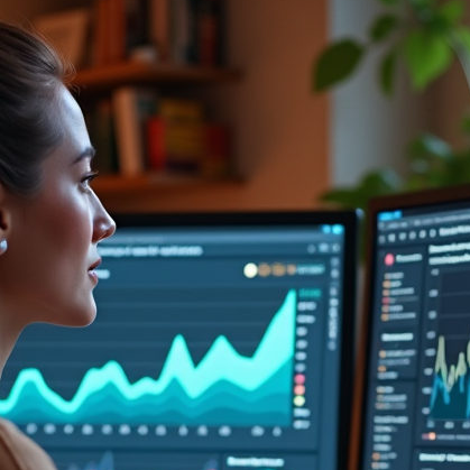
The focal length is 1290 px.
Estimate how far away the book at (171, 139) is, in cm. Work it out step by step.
Edges: (174, 98), (174, 171)
True size ≈ 15.9 cm
Size in the image = 171 - 98 = 73 px
Depth = focal length × true size / size in the image = 1290 × 15.9 / 73 = 281.0 cm
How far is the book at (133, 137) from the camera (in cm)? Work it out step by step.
Edges: (133, 87), (133, 175)
True size ≈ 19.6 cm
Size in the image = 175 - 87 = 88 px
Depth = focal length × true size / size in the image = 1290 × 19.6 / 88 = 287.3 cm
